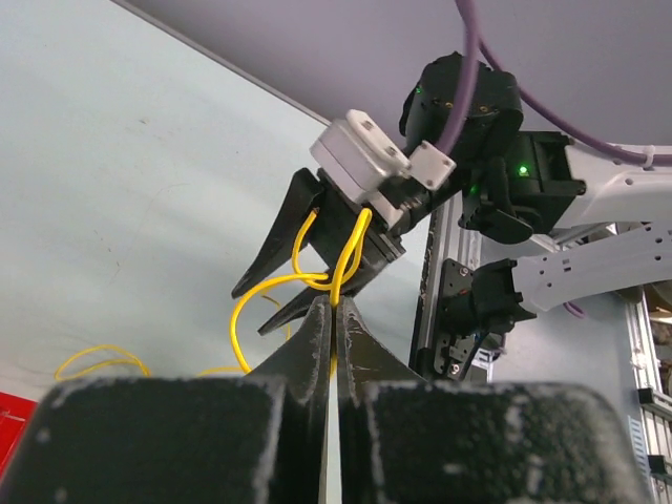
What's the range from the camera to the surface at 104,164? 498mm
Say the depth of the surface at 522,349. 704mm
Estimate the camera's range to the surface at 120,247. 468mm
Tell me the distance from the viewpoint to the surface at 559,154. 324mm
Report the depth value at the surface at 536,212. 315mm
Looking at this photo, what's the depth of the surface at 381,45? 638mm
